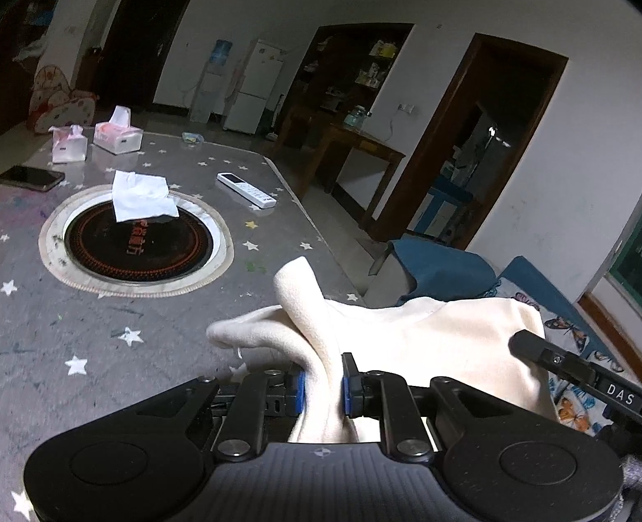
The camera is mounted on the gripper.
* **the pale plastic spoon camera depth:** Pale plastic spoon not visible
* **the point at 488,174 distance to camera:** 3.31 m
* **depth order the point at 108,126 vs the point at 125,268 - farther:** The point at 108,126
